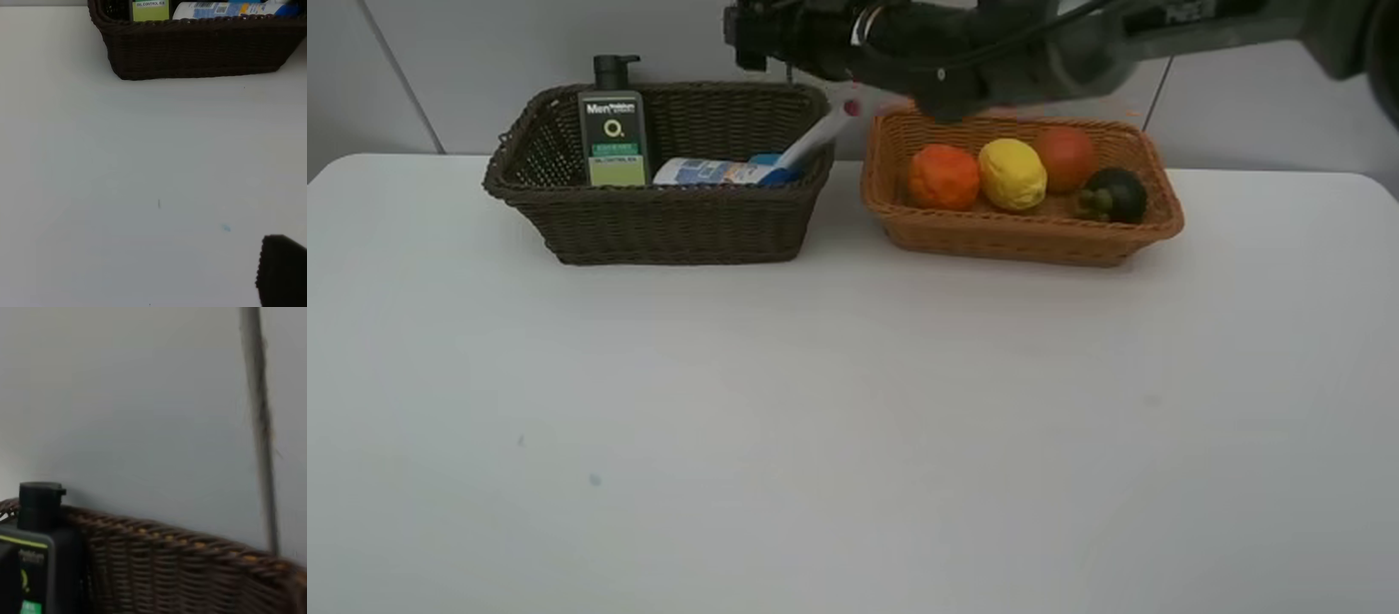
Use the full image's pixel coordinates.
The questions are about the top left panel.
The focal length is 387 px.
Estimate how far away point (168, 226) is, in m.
0.436
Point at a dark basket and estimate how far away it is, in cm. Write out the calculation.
Position in the image: (195, 52)
Edges: (102, 38), (292, 51)
Apparent size = √((292 - 102)² + (51 - 38)²) = 190 px
True size ≈ 26.7 cm
Depth = focal length · true size / apparent size = 387 · 26.7 / 190 = 54.4 cm
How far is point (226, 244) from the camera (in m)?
0.424
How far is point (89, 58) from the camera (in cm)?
60.7
